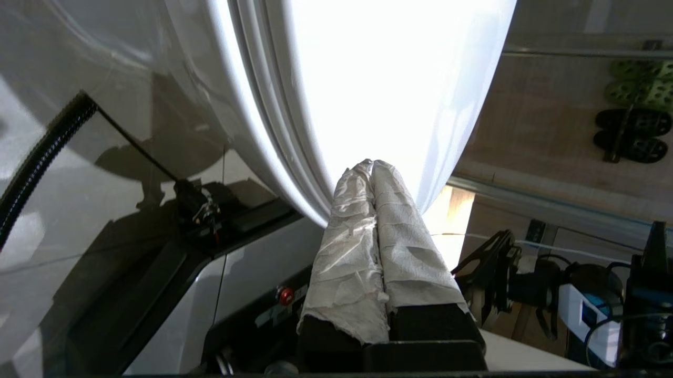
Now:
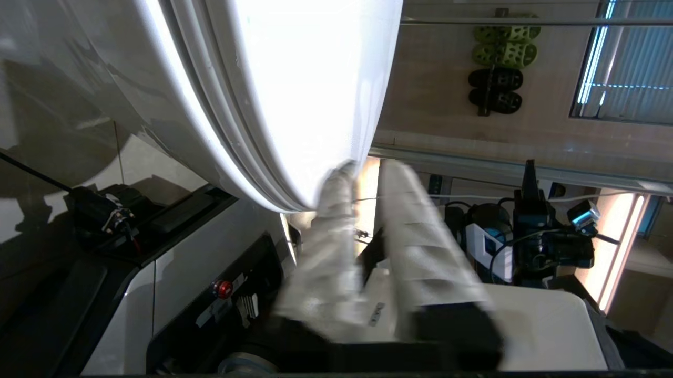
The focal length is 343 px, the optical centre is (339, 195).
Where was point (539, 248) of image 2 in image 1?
[661, 334]
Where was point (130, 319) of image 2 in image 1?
[196, 303]
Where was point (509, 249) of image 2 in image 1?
[615, 325]
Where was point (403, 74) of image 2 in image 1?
[515, 108]
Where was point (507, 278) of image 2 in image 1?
[609, 361]
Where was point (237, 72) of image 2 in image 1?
[295, 91]
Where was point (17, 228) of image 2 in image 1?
[137, 205]
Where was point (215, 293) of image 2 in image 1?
[277, 297]
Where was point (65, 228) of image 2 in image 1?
[171, 213]
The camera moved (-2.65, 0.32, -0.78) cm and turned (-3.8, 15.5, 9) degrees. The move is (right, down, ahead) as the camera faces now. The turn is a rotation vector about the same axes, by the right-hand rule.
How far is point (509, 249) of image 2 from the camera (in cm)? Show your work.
Same point in image 1: (615, 325)
Lens distortion: small
Corrected for the turn = (615, 325) rotated by (3.8, -15.5, -9) degrees = (496, 251)
Disparity in x = 496 − 509 = -13 px
Pixels from centre = 496 − 339 = 157 px
Depth = (focal length × move right − pixels from centre × move ahead) / disparity = (343 × (-2.65) − 157 × (-0.78)) / (-13) = (-908.95 − (-122.46)) / (-13) = -786.49 / (-13) = 60.5 cm
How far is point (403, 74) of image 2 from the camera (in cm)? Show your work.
Same point in image 1: (515, 108)
Lens distortion: small
Corrected for the turn = (515, 108) rotated by (3.8, -15.5, -9) degrees = (397, 74)
Disparity in x = 397 − 403 = -6 px, too small to triangulate
Depth by eye ≈ 163.5 cm
